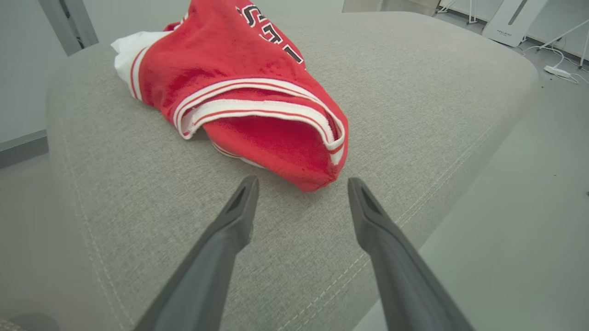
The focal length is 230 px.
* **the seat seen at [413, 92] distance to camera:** 30.9 cm
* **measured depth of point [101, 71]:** 27.3 cm
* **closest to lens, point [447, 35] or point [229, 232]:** point [229, 232]
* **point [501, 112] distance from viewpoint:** 34.3 cm
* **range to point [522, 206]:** 61.3 cm
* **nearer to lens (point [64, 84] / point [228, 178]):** point [228, 178]
